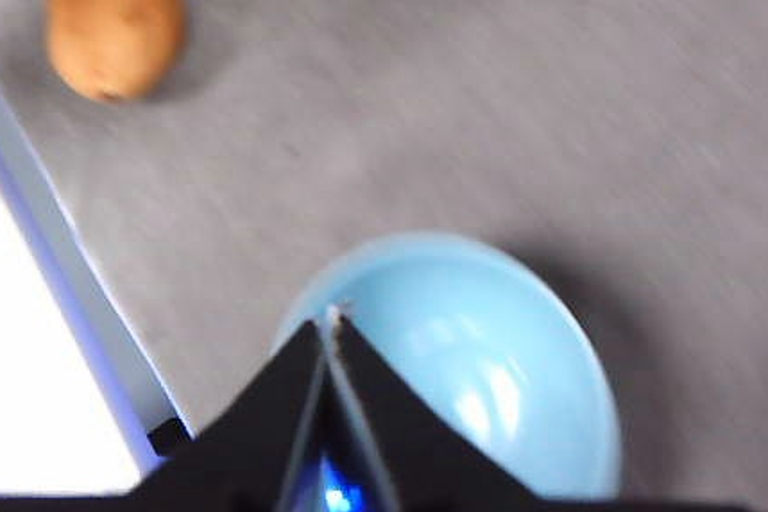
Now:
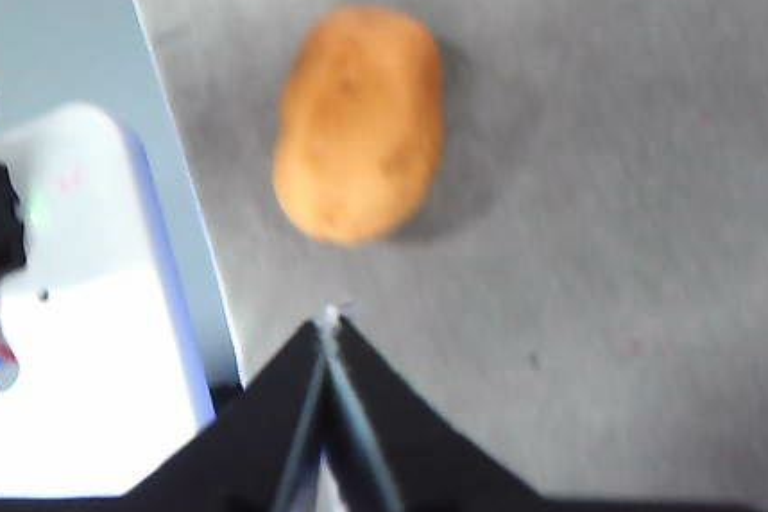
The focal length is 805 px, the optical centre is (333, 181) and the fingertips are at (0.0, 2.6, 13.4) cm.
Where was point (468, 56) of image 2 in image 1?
out of view
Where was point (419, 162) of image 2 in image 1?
[159, 14]
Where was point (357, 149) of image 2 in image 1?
[102, 10]
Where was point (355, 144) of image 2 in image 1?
[100, 6]
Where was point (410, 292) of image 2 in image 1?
[191, 132]
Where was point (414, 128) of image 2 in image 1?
out of view
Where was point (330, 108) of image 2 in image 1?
out of view
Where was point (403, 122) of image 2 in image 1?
out of view
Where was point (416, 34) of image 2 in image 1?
out of view
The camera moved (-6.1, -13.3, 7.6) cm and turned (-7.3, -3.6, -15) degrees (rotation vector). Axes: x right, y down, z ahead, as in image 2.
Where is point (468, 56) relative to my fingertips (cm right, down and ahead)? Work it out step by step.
Same point in image 1: out of view, so can't triangulate
Estimated depth ≈ 33.5 cm
Right of the camera = (x - centre x) * depth / focal length = (468 - 333) * 33.5 / 805 = 5.6 cm
Down from the camera = (y - centre y) * depth / focal length = (56 - 181) * 33.5 / 805 = -5.2 cm
Offset = (right, down, depth) - fingertips = (5.6, -5.2, 33.5) - (0.0, 2.6, 13.4) = (5.6, -7.8, 20.1) cm
Would closing now pinch that exact spot? no
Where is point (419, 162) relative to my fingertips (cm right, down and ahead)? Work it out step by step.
Same point in image 1: (159, 14)
Lens distortion: small
Without the rotation = (159, 14) rotated by (7.3, 3.6, 15) degrees = (269, -128)
Disparity in y = -128 - 162 = -290 px
Pixels from centre = -128 - 181 = -309 px
Depth = (focal length * move down - pixels from centre * move ahead) / disparity = (805 * (-13.3) - (-309) * 7.6) / (-290) = (-10706.5 - (-2348.4)) / (-290) = -8358.1 / (-290) = 28.8 cm
Right of the camera = (x - centre x) * depth / focal length = (419 - 333) * 28.8 / 805 = 3.1 cm
Down from the camera = (y - centre y) * depth / focal length = (162 - 181) * 28.8 / 805 = -0.7 cm
Offset = (right, down, depth) - fingertips = (3.1, -0.7, 28.8) - (0.0, 2.6, 13.4) = (3.1, -3.3, 15.4) cm
Would closing now pinch that exact spot? no
